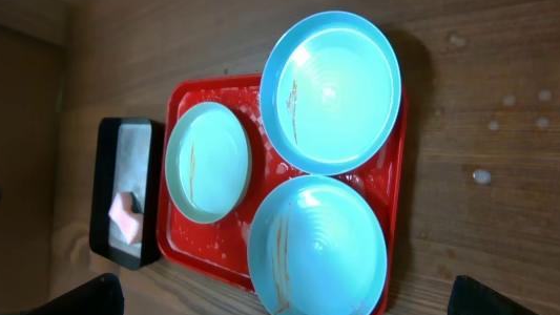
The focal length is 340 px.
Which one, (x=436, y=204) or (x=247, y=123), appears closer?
(x=436, y=204)

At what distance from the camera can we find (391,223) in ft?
1.169

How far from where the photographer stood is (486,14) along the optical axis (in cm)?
32.9

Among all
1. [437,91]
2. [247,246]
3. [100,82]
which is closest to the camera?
[437,91]

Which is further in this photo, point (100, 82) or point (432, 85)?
point (100, 82)

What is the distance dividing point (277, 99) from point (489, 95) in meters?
0.239

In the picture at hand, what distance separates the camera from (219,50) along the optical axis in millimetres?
549

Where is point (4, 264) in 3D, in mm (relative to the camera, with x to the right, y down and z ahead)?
(-660, 256, 816)

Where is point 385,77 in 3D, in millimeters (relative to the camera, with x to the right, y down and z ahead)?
(112, -85, 361)

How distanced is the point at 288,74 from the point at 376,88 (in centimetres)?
11.8

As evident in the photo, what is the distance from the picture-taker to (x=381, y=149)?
1.234 ft

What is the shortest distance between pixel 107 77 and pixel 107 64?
3.0 centimetres

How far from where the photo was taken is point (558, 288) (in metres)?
0.281

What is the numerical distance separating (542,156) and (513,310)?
0.292 meters

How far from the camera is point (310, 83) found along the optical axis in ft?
1.386

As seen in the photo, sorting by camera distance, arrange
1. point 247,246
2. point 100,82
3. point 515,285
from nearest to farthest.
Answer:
point 515,285 → point 247,246 → point 100,82

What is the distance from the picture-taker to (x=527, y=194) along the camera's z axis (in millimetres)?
299

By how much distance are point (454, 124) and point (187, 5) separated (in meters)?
0.490

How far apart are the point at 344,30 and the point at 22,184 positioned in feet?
2.821

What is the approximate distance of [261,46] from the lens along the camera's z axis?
49.8 centimetres

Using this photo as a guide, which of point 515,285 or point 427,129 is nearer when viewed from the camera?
point 515,285

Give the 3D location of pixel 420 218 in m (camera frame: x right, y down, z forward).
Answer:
(0.147, 0.064, 0.351)

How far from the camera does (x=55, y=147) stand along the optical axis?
2.901ft
